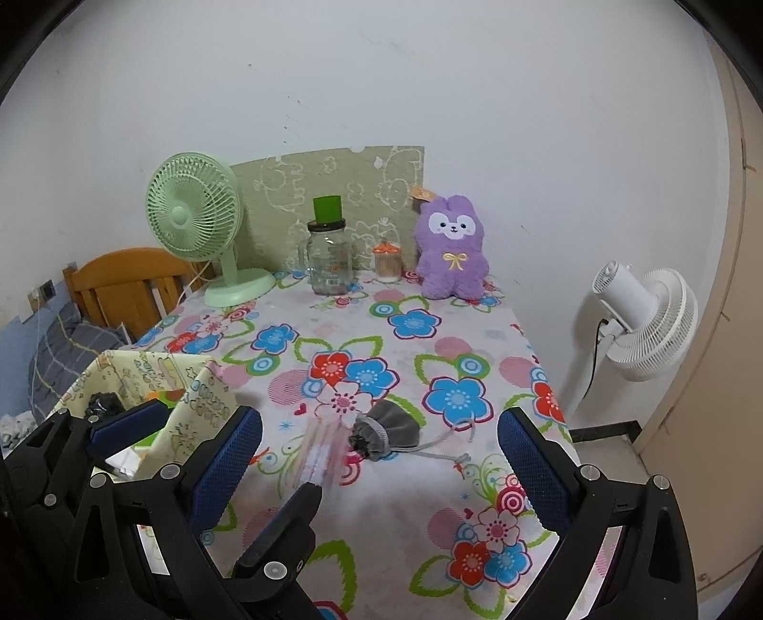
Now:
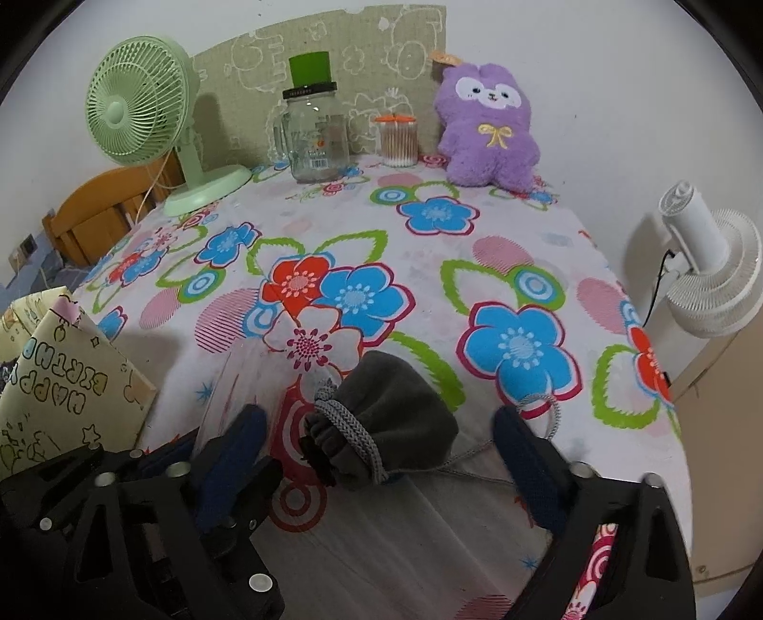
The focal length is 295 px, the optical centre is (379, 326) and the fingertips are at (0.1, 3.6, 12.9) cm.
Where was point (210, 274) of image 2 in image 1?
[268, 358]
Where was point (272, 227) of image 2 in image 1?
[305, 329]
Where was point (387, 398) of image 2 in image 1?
[389, 415]
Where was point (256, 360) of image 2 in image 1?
[315, 409]
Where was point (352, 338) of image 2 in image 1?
[367, 397]
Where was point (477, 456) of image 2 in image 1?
[431, 446]
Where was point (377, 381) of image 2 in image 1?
[385, 409]
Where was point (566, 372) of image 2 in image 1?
[484, 409]
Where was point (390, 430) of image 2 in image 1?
[392, 427]
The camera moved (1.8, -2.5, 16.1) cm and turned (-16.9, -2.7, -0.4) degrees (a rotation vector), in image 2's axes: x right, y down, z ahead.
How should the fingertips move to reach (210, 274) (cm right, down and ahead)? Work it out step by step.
Same point in image 1: (268, 358)
Lens distortion: too large to triangulate
Depth ≈ 23.7 cm
Right of the camera ≈ -15.6 cm
Down from the camera ≈ -4.8 cm
From the fingertips = (right, down, depth) − fingertips = (-15.6, -4.8, 23.7) − (0.1, 3.6, 12.9) = (-15.7, -8.4, 10.8) cm
Between the fingers? no
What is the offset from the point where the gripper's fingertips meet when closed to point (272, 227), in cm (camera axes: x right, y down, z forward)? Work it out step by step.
Same point in image 1: (305, 329)
Lens distortion: too large to triangulate
Depth ≈ 28.4 cm
Right of the camera ≈ -11.2 cm
Down from the camera ≈ -10.5 cm
From the fingertips = (right, down, depth) − fingertips = (-11.2, -10.5, 28.4) − (0.1, 3.6, 12.9) = (-11.3, -14.1, 15.5) cm
Between the fingers? no
